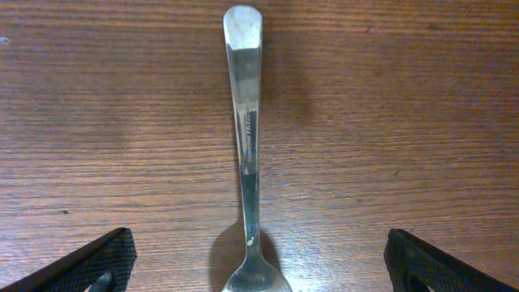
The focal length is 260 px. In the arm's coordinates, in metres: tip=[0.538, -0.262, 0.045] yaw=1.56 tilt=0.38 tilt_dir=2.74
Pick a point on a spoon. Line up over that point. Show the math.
Spoon: pixel (256, 276)
Spot straight below the gripper: (244, 204)
Error right in the image ~ 0.005 m
Error up in the image ~ -0.036 m
Image right, in the arm's axes = (cos(yaw), sin(yaw)) = (cos(1.56), sin(1.56)) = (0.011, 1.000)
Image up, in the arm's axes = (-sin(yaw), cos(yaw)) = (-1.000, 0.011)
Move = error right * image right + error up * image up = 0.005 * (0.011, 1.000) + (-0.036) * (-1.000, 0.011) = (0.036, 0.005) m
Goal = tip + move = (0.538, -0.262) + (0.036, 0.005) = (0.574, -0.257) m
Distance to move = sqrt(0.036**2 + 0.005**2) = 0.036 m
Lined up already (within 0.02 m)? 0.036 >= 0.02, so no
